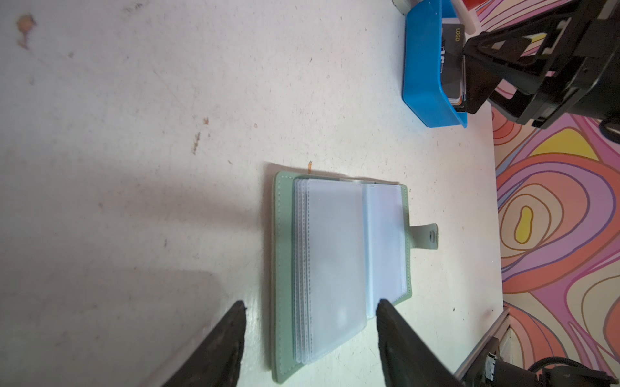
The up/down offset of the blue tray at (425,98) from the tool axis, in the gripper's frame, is 0.067 meters up.
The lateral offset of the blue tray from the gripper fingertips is 0.121 meters right.
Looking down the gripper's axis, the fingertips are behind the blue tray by 0.179 meters.
